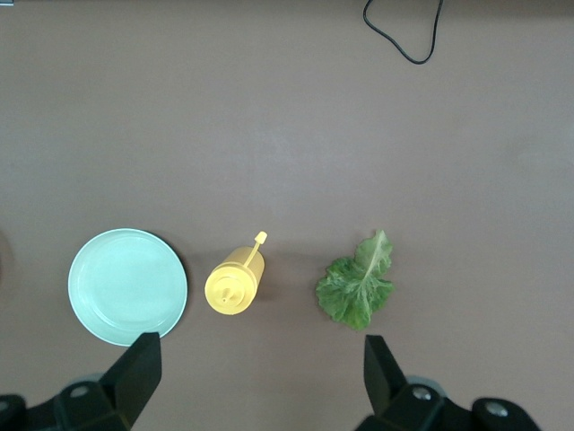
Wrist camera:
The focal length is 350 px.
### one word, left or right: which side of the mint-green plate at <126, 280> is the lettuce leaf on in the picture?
Right

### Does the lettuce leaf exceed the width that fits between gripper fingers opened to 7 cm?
Yes

